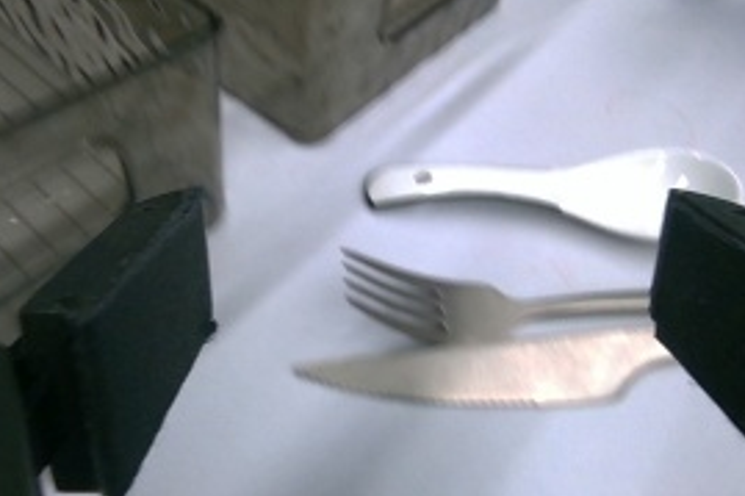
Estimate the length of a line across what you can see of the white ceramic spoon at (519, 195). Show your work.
True size ≈ 13.5 cm
Opposite edges: (366, 195), (740, 195)
Size in pixels = 740 − 366 = 374 px
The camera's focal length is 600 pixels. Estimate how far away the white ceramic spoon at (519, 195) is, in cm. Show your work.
Distance from the camera = focal length × true size ÷ size in pixels = 600 × 13.5 ÷ 374 = 21.7 cm
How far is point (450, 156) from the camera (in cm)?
23.9
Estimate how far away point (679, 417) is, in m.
0.183
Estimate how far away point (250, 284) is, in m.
0.192
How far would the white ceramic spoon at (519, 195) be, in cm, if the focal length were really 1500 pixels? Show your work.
Distance from the camera = focal length × true size ÷ size in pixels = 1500 × 13.5 ÷ 374 = 54.1 cm
